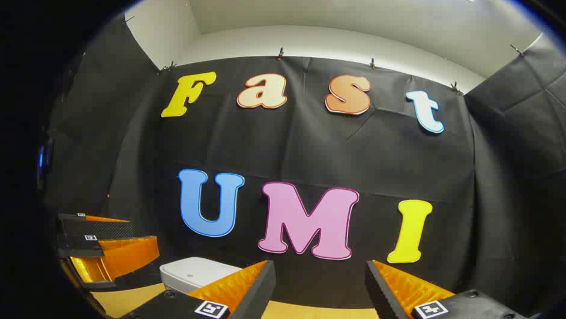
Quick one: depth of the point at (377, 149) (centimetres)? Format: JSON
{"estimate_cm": 68.6}
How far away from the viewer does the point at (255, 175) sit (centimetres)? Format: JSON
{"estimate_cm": 72.7}
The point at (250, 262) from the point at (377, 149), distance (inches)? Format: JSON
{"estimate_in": 28.7}
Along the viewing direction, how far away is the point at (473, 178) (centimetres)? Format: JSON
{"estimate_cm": 56.5}
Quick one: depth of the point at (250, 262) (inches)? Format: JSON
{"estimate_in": 25.6}
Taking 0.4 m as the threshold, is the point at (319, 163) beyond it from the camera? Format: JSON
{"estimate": true}
